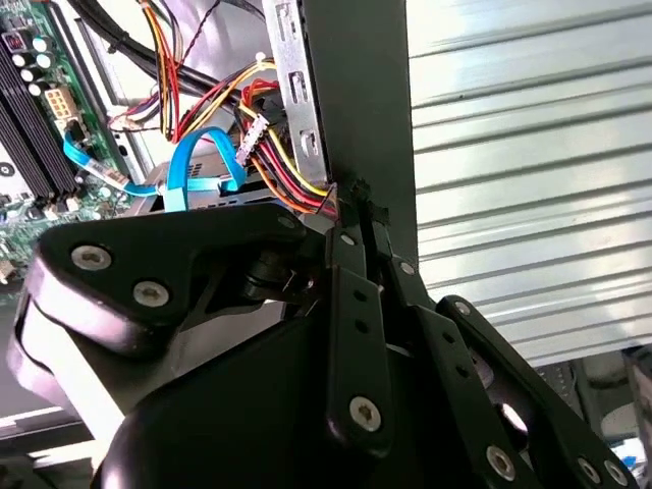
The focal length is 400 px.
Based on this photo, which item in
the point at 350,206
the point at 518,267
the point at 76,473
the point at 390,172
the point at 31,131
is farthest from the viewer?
the point at 76,473

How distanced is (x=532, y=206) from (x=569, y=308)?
17.0 centimetres

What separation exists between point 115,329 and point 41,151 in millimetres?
302

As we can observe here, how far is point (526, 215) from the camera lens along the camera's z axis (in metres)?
0.409

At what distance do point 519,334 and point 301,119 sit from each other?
45.5cm

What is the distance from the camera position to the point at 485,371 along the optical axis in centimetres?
10.7

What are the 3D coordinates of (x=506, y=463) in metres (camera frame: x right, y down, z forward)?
(0.030, 0.037, 0.066)

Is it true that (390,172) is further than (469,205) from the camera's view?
No

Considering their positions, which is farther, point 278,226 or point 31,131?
point 31,131

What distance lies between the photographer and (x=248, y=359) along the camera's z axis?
0.236 ft

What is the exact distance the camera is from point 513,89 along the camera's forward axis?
0.339m

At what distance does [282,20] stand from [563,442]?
0.148 meters

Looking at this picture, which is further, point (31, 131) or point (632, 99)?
point (632, 99)

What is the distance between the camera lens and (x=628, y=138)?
37.6 centimetres

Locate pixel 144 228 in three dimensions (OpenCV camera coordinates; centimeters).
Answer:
(-3.7, -0.3, 8.2)

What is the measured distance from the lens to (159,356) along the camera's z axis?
0.071m

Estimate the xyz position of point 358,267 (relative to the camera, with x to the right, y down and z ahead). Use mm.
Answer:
(9, 7, 109)

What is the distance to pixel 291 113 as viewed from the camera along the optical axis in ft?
0.523

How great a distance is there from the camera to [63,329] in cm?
6.6

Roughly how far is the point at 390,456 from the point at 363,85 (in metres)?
0.127

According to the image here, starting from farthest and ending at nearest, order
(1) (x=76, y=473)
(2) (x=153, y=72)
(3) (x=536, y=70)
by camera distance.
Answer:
(1) (x=76, y=473) → (3) (x=536, y=70) → (2) (x=153, y=72)

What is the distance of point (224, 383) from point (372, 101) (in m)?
0.124

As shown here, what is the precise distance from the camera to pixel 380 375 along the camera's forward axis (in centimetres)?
7.3
